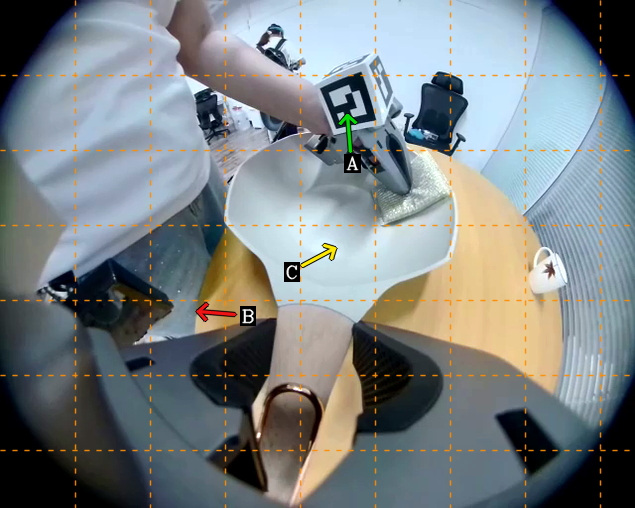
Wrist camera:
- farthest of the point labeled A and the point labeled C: The point labeled C
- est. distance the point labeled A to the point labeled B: 34.5 centimeters
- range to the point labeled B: 19.8 centimeters
